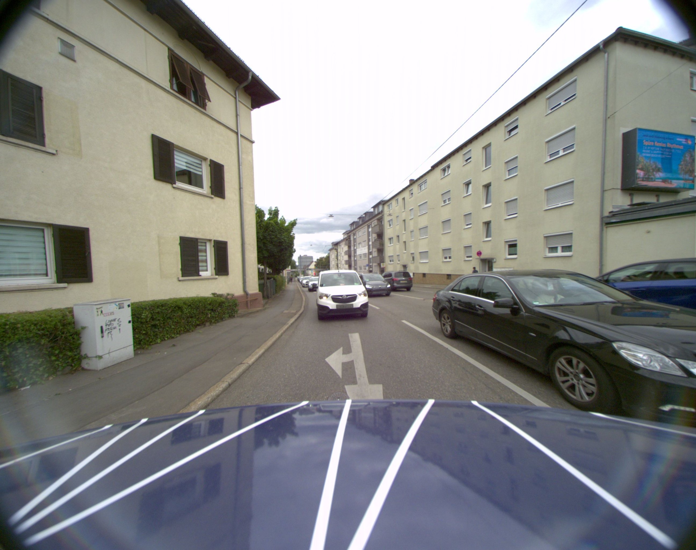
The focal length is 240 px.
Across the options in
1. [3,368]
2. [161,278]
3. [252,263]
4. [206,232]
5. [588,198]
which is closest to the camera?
[3,368]

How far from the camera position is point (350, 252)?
220 ft

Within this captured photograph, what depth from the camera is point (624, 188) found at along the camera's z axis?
11.8 meters

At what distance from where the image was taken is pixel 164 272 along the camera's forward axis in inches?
291

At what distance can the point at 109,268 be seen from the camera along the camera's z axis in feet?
20.4

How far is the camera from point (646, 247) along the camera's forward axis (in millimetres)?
10874

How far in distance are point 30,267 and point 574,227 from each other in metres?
21.2

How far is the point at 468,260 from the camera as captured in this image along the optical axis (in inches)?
868

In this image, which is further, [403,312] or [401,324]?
[403,312]

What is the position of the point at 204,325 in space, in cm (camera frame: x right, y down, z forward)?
(-405, 135, 684)

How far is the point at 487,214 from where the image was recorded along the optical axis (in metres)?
19.7

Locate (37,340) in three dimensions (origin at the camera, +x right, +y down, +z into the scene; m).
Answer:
(-4.04, 0.81, 3.17)

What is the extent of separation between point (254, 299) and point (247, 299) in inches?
17.3

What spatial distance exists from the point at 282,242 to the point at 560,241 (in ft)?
54.3

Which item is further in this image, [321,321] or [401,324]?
[321,321]

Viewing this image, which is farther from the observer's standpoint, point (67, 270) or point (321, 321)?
point (321, 321)

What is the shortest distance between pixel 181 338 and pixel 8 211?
3.98m

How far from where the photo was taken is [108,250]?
620 centimetres

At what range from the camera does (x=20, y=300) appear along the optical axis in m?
4.95

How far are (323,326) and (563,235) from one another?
15.3m

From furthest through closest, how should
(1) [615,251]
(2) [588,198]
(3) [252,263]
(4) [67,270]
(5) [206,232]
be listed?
1. (2) [588,198]
2. (1) [615,251]
3. (3) [252,263]
4. (5) [206,232]
5. (4) [67,270]

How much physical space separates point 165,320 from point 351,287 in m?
5.89

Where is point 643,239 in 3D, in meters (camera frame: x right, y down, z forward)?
(13.19, -1.72, 10.97)
